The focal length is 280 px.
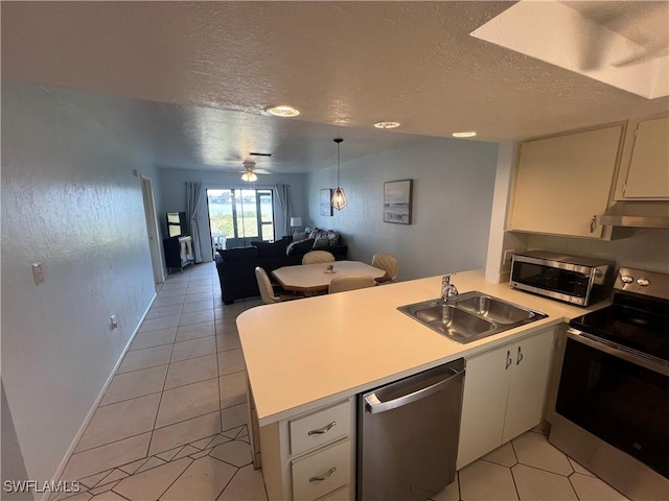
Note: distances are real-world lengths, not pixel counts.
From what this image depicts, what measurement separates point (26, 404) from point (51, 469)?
48 centimetres

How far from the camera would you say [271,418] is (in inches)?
35.2

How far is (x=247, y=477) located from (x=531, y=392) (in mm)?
1761

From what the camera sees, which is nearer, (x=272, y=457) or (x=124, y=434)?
(x=272, y=457)

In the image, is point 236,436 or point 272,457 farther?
point 236,436

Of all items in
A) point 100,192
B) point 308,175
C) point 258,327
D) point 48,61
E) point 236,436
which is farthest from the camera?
point 308,175

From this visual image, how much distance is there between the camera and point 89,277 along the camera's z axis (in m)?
2.21

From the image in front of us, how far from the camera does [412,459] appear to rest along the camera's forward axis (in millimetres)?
1250

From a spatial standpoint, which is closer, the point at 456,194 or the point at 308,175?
the point at 456,194

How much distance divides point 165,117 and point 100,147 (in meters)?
0.72

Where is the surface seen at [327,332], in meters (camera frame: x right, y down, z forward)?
(-0.04, 0.43, 1.45)

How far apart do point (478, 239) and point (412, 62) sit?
2.62m

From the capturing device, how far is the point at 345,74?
0.99 meters

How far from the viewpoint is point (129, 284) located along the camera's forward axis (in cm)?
324

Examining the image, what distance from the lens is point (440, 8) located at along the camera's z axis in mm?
656

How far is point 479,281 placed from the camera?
2363 mm

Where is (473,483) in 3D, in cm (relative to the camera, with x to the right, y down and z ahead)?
(77, 129, 153)

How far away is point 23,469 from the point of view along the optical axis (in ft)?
4.36

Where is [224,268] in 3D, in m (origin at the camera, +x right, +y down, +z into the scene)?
(-1.65, 0.27, 4.14)

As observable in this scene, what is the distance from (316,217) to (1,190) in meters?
6.42

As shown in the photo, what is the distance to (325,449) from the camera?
1056 millimetres

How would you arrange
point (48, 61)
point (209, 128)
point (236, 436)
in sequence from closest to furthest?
point (48, 61), point (236, 436), point (209, 128)

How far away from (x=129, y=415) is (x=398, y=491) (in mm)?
1978
